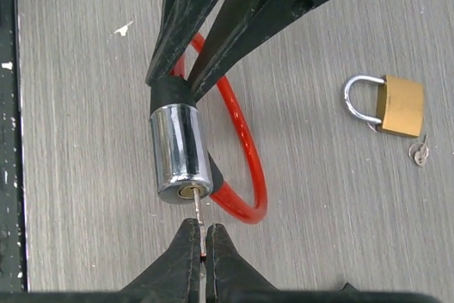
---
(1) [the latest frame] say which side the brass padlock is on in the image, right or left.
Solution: Right
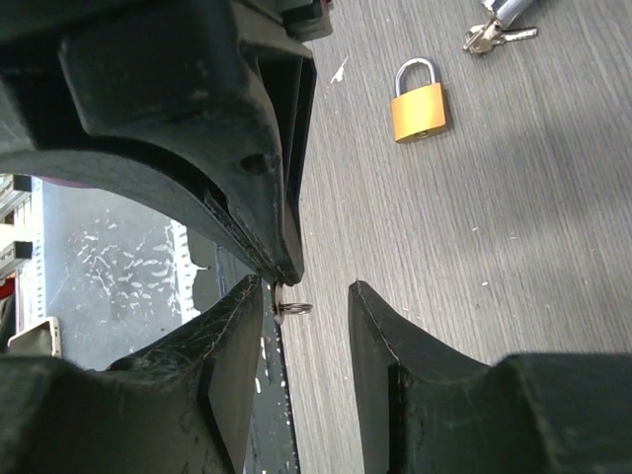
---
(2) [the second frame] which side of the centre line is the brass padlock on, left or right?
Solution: Right
